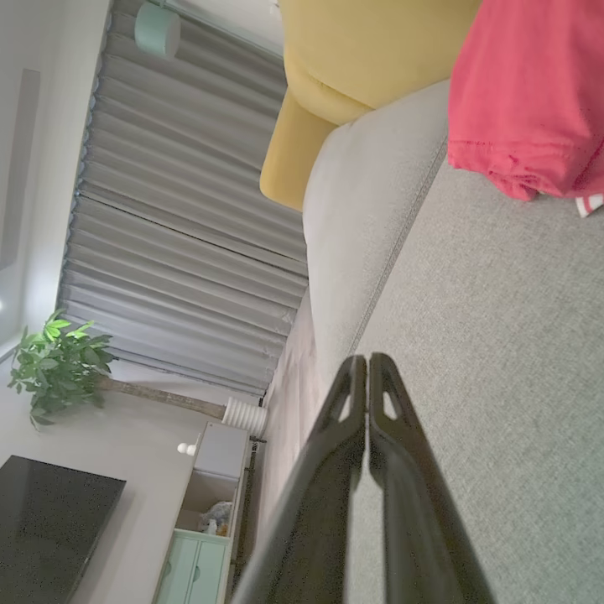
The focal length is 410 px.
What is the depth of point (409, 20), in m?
0.547
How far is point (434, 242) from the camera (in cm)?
32.4
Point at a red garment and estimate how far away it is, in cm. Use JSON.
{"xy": [569, 64], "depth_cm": 16.1}
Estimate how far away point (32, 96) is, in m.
2.809
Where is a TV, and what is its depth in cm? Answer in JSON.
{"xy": [10, 556], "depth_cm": 200.5}
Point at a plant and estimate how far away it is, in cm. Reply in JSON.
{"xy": [62, 359], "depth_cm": 293.2}
